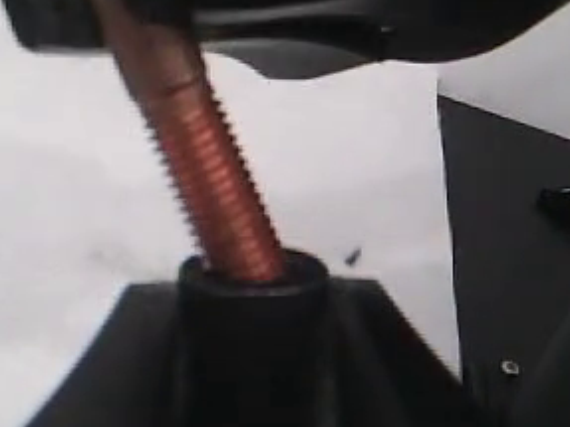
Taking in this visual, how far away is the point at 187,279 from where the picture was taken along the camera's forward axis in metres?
0.109

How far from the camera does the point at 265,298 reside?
0.103m

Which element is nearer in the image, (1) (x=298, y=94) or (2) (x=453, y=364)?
(2) (x=453, y=364)

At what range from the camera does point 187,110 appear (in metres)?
0.105

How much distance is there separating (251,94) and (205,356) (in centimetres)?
50.5

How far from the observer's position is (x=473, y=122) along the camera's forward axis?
2.186ft

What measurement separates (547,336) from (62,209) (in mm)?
249

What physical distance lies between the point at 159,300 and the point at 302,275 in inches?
0.63

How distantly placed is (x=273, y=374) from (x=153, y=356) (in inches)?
0.55

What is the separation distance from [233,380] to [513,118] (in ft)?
1.980

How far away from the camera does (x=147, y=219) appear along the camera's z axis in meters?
0.497

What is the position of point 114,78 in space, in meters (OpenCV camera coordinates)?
(-0.103, -0.081, 0.581)

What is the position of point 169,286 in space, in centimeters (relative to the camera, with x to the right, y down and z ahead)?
(-1.3, 0.8, 11.5)

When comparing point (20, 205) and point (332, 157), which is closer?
point (20, 205)

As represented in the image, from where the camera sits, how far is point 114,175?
51.3 cm

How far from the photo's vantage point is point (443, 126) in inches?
25.52

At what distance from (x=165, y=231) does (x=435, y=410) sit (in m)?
0.413

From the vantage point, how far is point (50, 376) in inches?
16.02

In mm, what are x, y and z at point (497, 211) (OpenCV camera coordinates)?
(125, -2, 592)

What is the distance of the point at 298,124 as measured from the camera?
0.594 metres
